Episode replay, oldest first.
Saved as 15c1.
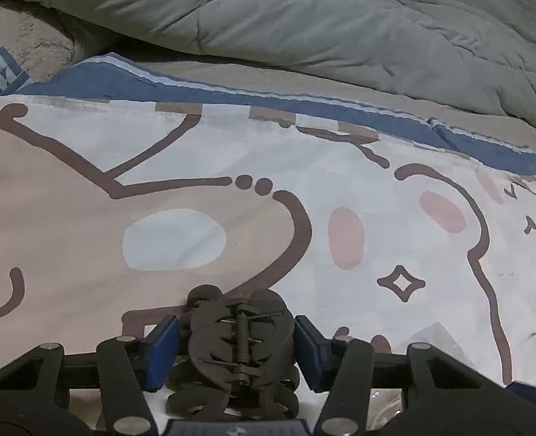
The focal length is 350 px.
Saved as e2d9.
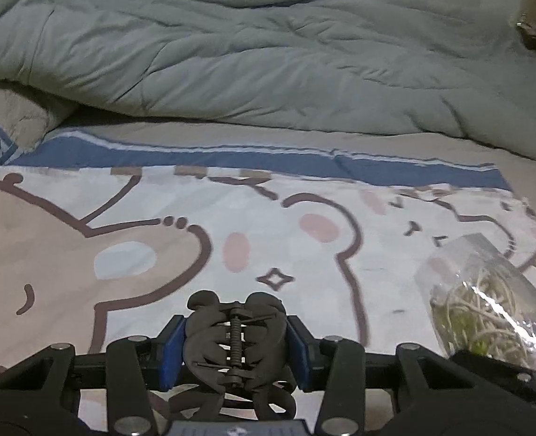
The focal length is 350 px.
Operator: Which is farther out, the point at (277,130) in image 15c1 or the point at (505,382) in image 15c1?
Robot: point at (277,130) in image 15c1
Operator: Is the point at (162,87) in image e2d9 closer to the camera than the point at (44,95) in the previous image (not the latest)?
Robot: no
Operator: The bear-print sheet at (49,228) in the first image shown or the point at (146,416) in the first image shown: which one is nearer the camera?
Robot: point at (146,416) in the first image shown
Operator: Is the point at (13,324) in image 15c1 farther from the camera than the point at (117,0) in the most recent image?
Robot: no
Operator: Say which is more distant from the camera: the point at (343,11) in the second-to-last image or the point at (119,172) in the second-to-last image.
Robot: point at (343,11) in the second-to-last image
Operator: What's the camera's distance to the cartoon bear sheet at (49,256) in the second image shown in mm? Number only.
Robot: 315
